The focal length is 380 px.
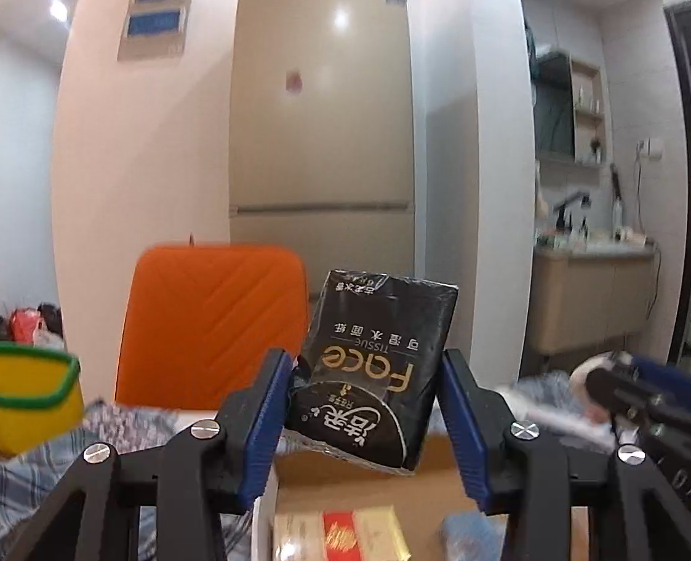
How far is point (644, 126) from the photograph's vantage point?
1438 mm

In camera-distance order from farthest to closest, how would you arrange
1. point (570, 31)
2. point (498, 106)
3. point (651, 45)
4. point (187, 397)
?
point (570, 31) > point (651, 45) > point (498, 106) > point (187, 397)

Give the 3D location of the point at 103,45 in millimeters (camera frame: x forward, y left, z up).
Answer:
(1180, 1100, 1022)

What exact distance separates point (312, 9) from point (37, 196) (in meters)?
2.886

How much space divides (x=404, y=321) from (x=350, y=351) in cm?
2.0

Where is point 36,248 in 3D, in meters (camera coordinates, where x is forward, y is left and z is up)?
(2.369, 2.588, 0.223)

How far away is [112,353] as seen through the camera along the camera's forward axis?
1.469m

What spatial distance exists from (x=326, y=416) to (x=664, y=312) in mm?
2101

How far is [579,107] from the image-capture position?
5.111 feet

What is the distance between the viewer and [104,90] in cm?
123.4

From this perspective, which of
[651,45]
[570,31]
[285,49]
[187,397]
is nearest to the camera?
[187,397]

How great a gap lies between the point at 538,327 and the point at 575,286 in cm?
22.3

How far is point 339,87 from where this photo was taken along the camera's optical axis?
94.6 centimetres

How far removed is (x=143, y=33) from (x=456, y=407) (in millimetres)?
1808

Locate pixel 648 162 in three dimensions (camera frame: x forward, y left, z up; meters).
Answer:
(1.459, -1.608, 0.605)

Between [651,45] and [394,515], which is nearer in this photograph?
[394,515]

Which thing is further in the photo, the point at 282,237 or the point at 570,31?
the point at 570,31

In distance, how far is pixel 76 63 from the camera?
117.0cm

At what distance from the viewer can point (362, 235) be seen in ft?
3.404

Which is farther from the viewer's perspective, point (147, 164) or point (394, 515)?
point (147, 164)

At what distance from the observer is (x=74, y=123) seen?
48.58 inches

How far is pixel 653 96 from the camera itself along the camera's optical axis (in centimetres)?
132.4

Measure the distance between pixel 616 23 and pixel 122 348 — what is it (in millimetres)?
2723
